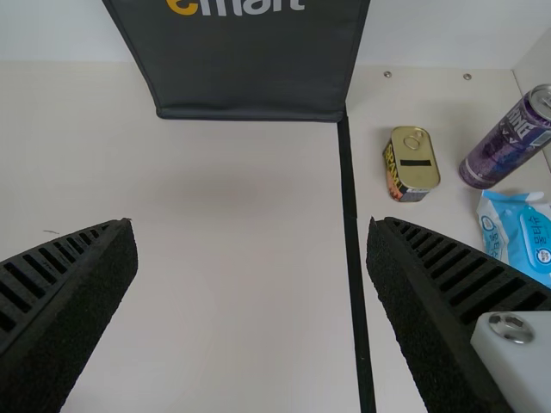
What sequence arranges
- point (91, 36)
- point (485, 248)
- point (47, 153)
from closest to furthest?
point (485, 248)
point (47, 153)
point (91, 36)

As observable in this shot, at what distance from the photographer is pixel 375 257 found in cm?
10.6

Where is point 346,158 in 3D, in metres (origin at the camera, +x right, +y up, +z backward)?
(0.106, 0.072, -0.512)

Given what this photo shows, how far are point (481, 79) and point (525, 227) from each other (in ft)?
1.02

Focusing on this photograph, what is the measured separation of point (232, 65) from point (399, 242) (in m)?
0.41

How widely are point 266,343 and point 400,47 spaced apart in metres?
0.51

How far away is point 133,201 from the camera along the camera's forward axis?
47.8 centimetres

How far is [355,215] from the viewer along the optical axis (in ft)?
1.55

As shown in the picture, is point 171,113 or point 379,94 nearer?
point 171,113

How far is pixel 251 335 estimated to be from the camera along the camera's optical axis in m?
0.41

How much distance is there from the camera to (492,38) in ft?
1.78

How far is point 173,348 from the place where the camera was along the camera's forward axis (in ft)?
1.30

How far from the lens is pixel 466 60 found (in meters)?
0.58

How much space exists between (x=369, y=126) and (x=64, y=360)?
52.9 cm

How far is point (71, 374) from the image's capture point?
75 millimetres

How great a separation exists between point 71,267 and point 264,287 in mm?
359

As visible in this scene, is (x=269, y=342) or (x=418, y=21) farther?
(x=418, y=21)

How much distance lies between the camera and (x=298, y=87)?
48.3 cm

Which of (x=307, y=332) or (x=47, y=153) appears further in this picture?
(x=47, y=153)

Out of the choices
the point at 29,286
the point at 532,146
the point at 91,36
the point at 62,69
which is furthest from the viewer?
the point at 62,69

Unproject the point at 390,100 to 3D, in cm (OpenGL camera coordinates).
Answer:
(19.0, 17.7, -56.2)

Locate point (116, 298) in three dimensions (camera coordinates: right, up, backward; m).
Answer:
(-0.047, -0.027, -0.099)

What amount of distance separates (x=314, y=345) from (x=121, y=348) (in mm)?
229
